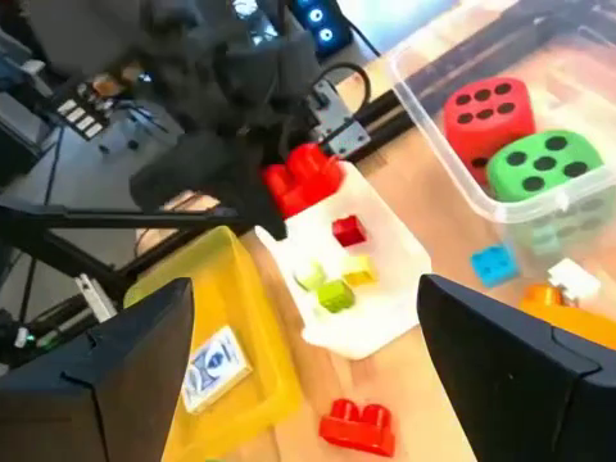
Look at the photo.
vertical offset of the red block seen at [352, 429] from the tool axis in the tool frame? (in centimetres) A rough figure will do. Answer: down: 25 cm
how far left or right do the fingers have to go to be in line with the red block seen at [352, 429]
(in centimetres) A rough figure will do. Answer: right: 6 cm
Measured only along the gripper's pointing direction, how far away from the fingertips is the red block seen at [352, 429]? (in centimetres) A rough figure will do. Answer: 19 cm
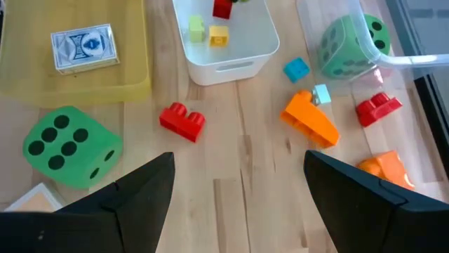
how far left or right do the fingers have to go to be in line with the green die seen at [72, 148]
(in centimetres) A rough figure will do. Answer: left: 18 cm
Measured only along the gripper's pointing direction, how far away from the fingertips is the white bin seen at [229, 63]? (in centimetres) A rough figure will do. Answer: 23 cm
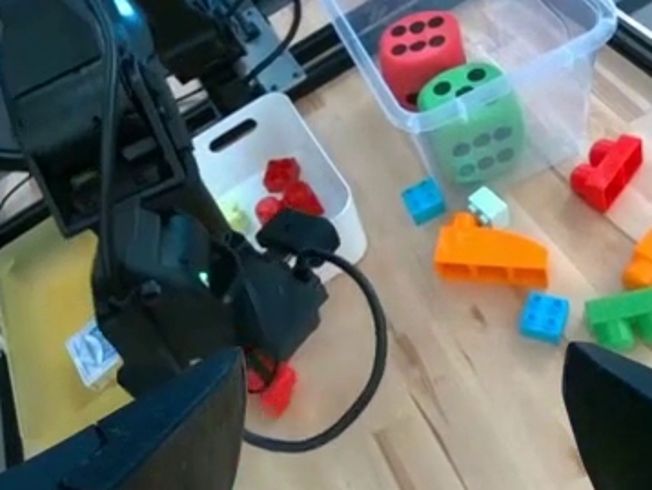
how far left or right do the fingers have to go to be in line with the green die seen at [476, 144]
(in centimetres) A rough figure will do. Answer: right: 9 cm
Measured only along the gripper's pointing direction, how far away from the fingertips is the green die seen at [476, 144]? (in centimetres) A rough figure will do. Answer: 41 cm
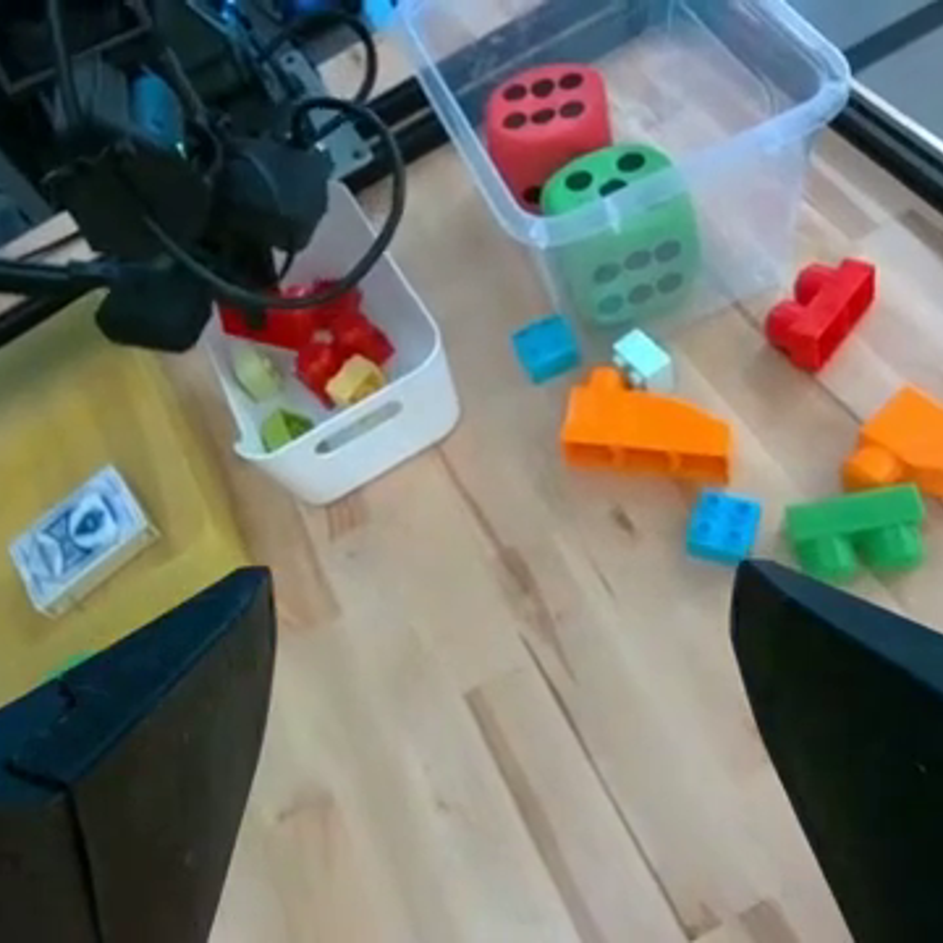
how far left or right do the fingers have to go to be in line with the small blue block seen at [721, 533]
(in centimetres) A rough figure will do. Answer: right: 14 cm
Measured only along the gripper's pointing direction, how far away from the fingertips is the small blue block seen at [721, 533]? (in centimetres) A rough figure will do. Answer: 32 cm
